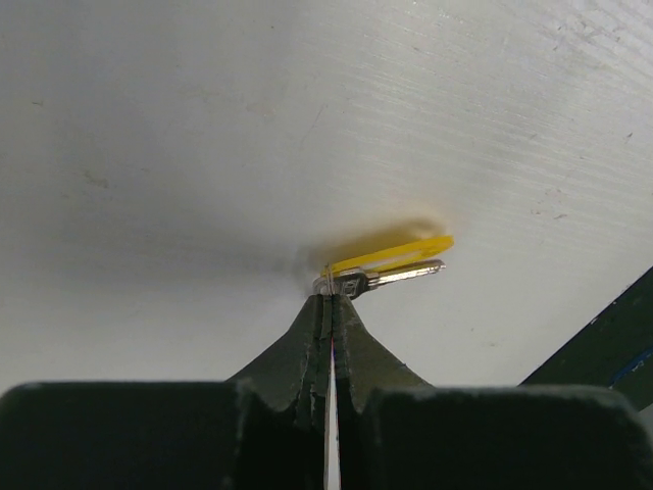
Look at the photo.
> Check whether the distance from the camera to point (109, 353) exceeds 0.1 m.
yes
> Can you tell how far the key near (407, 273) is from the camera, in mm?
162
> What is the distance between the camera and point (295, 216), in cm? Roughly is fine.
15
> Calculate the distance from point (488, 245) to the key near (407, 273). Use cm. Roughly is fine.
4
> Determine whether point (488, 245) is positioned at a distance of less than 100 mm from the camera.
no
